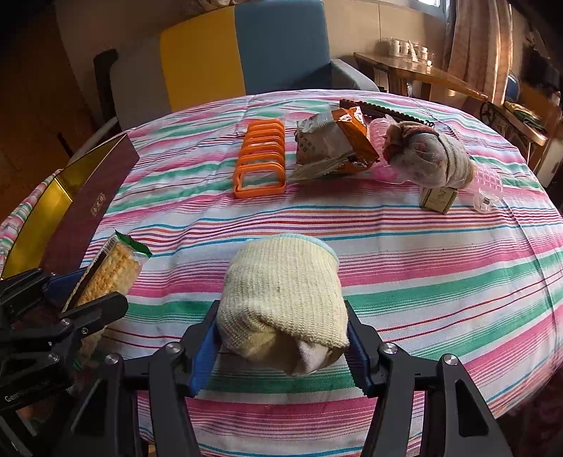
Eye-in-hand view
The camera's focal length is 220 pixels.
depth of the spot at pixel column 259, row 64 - 74 cm
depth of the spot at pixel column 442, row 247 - 14 cm
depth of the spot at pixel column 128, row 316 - 13 cm
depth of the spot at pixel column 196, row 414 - 9 cm
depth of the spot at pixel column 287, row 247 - 11 cm
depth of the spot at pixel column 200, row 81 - 78 cm
